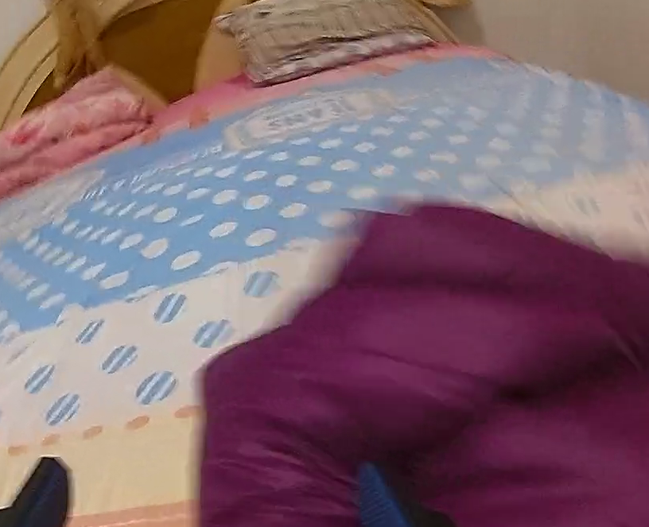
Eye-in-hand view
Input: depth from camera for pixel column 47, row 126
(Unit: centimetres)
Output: I'd say 111.5 centimetres.
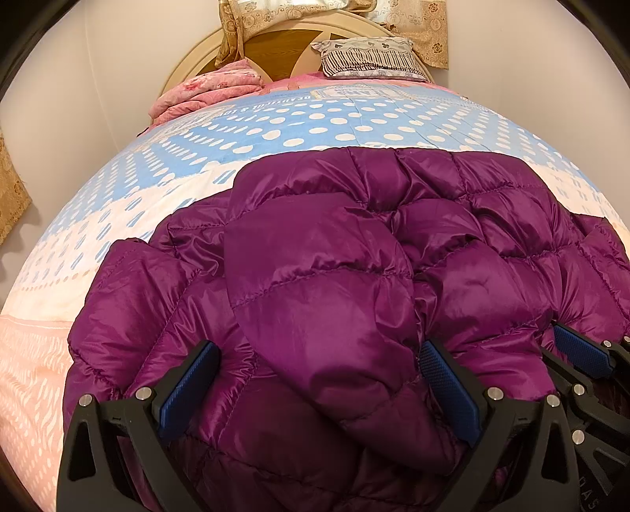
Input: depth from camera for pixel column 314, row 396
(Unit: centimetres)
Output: I'd say 6.9 centimetres.
